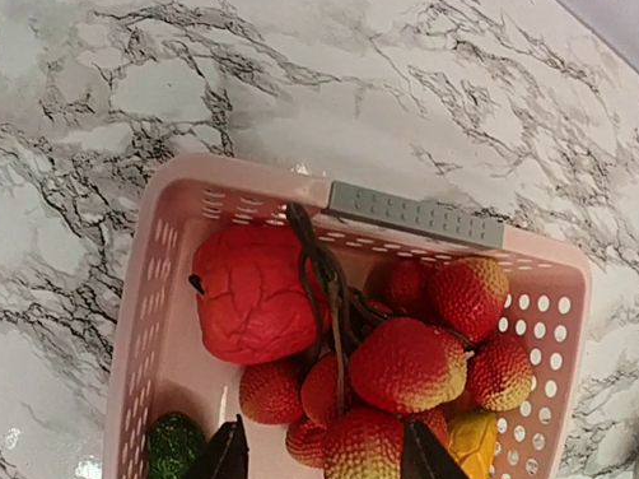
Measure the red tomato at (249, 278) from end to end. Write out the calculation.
Physical span ≈ 5.9 cm
Endpoints: (240, 226), (265, 361)
Apparent span = √((265 - 240)² + (361 - 226)²) = 137 px
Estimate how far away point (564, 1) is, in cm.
33.8
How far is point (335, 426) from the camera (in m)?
0.150
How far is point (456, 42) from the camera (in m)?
0.283
